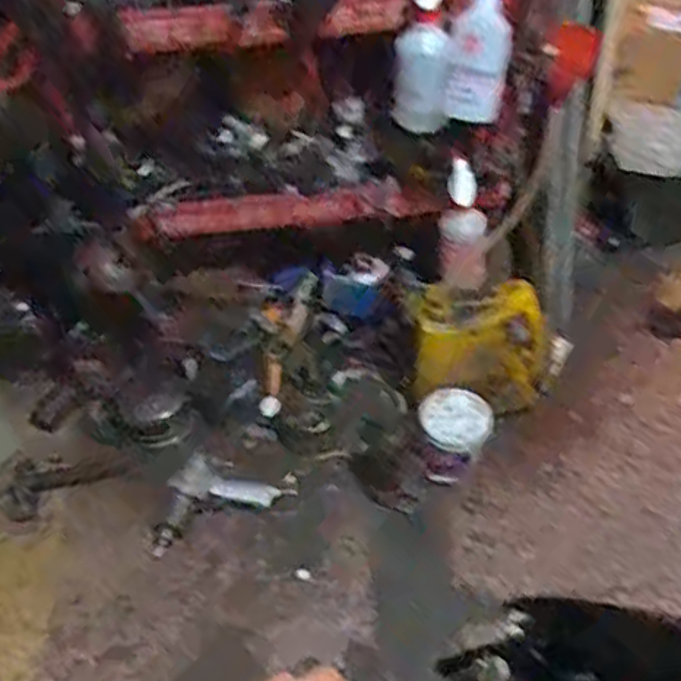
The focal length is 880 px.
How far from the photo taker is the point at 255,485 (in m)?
1.591

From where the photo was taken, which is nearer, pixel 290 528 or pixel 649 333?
pixel 290 528

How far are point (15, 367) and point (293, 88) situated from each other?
27.40 inches

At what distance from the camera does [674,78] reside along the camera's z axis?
1.857 metres

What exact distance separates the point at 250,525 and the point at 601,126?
3.501 feet

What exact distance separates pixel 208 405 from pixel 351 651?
20.85 inches

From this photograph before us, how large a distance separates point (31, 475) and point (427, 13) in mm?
1066

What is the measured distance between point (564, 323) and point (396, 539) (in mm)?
593

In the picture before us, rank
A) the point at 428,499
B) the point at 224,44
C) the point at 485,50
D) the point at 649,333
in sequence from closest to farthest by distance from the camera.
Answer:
the point at 485,50, the point at 224,44, the point at 428,499, the point at 649,333

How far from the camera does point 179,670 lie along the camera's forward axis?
1.402 metres

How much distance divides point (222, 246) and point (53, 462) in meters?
0.525

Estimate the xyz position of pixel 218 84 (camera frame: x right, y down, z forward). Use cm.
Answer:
(-20.0, -41.9, 145.3)

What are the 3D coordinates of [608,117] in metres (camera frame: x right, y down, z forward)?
(0.551, -0.457, 1.815)

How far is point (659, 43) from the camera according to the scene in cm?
178.8

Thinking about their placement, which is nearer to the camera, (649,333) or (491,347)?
(491,347)

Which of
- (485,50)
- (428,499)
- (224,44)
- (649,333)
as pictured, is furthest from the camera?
(649,333)

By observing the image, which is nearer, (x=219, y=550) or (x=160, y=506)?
(x=219, y=550)

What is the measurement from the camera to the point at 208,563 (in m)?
1.475

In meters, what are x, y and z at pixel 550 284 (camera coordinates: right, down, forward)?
(0.412, -0.110, 1.725)

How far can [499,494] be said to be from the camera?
1539 mm

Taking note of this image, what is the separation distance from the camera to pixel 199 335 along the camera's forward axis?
164.7cm

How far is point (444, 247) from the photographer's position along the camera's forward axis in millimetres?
1504

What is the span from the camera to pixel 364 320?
170.3cm
